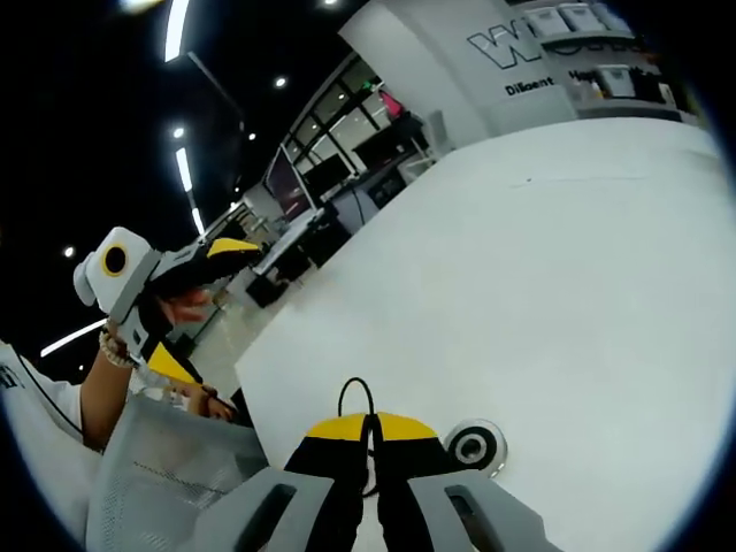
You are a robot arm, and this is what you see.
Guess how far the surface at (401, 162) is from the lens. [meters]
Roughly 2.08m.
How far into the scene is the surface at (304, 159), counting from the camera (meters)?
Roughly 4.30m.
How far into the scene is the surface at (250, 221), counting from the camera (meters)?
Roughly 4.78m.
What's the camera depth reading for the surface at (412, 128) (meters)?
Roughly 1.98m.
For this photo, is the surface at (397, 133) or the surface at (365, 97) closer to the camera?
The surface at (397, 133).
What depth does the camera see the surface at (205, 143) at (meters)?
Roughly 2.47m.
